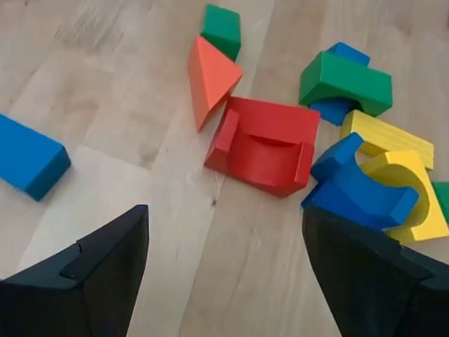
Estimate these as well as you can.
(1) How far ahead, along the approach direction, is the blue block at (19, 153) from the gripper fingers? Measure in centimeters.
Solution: 5.4 cm
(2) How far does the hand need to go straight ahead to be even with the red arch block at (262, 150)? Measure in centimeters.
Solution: 9.9 cm
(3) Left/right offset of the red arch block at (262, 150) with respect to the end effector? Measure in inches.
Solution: 1.2 in to the right
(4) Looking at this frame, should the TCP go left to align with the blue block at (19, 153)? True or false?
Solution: True
